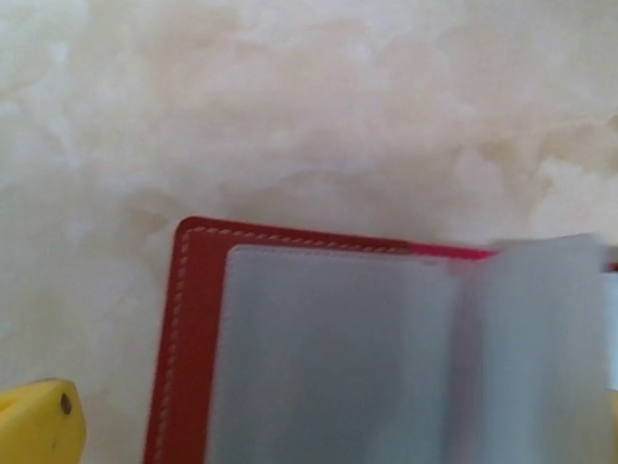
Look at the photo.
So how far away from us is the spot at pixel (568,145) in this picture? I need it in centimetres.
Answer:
14.3
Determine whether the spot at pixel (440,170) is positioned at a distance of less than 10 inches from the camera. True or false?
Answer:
true
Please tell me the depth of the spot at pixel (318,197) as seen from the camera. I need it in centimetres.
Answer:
14.5
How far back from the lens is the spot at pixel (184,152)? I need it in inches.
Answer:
5.9
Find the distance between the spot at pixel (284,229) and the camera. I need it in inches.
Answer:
5.7
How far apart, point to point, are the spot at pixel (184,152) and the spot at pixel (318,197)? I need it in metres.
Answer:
0.039
